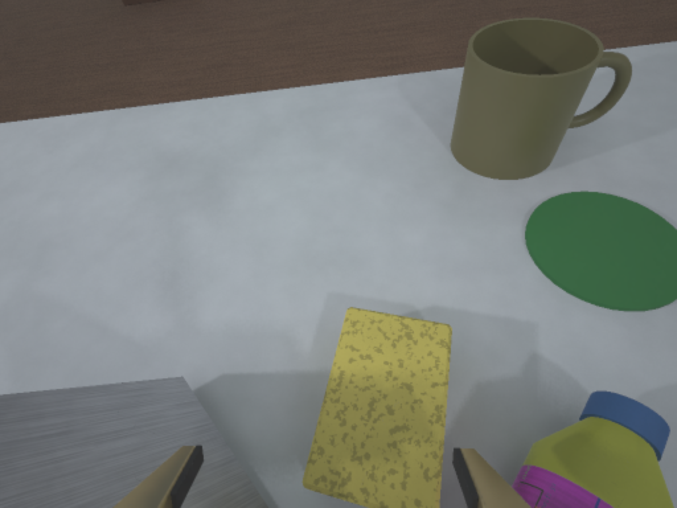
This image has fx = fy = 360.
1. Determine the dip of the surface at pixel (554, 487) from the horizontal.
44°
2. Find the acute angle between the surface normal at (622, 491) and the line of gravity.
4°
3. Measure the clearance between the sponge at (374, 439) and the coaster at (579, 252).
8.8 cm
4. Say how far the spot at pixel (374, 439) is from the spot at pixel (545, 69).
31.0 cm
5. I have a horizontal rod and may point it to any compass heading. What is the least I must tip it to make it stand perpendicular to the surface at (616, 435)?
55°
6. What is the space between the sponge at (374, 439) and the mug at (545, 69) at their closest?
15.6 cm
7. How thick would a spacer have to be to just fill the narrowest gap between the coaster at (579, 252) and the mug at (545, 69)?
2.8 cm
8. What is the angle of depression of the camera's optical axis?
54°
